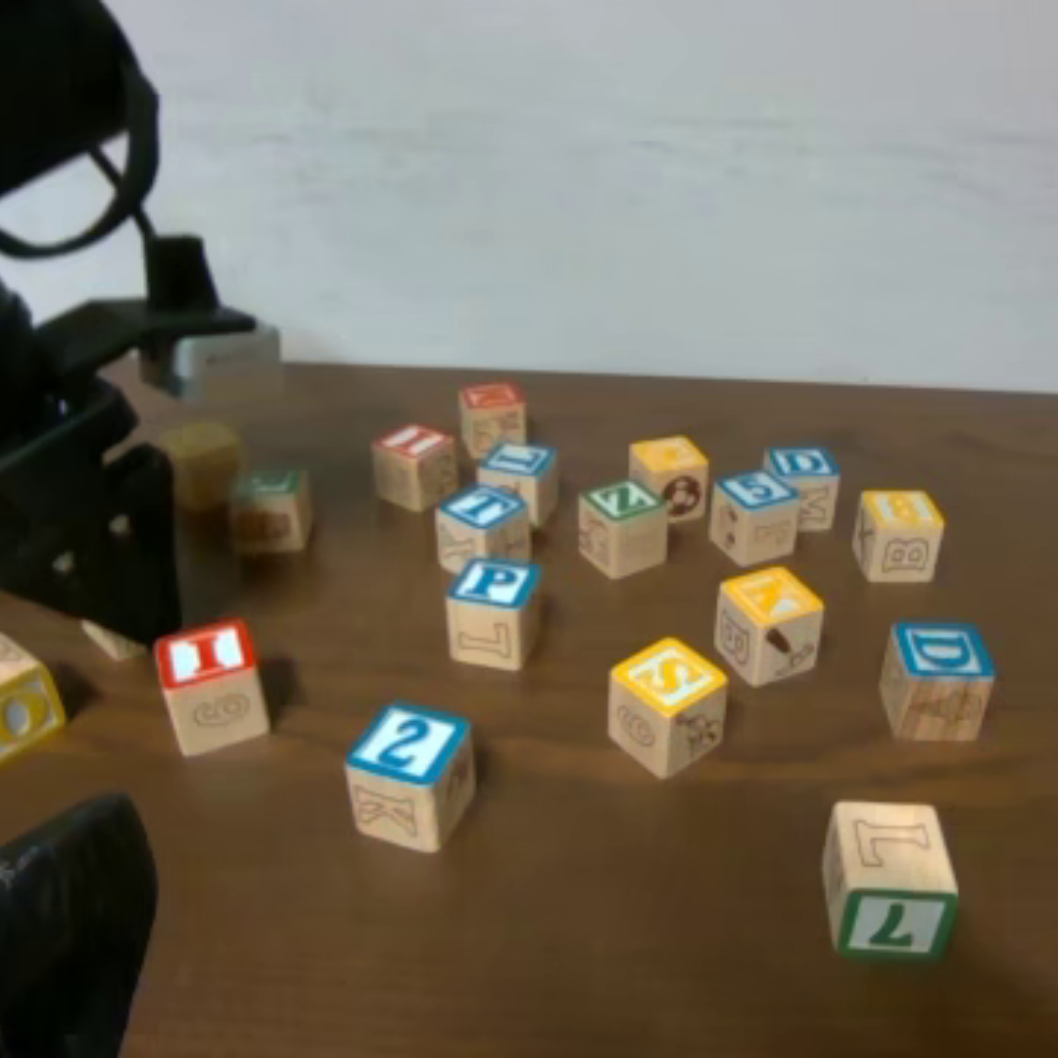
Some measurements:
width of the yellow-faced cube at x=665, y=686 in scene (centimeters): 4
the yellow-topped cube at x=900, y=515_width (centimeters): 4
depth to the yellow-topped cube at x=900, y=515 (centimeters): 41
the green-edged block at x=900, y=921 or the yellow-faced cube at x=665, y=686 nearer camera: green-edged block
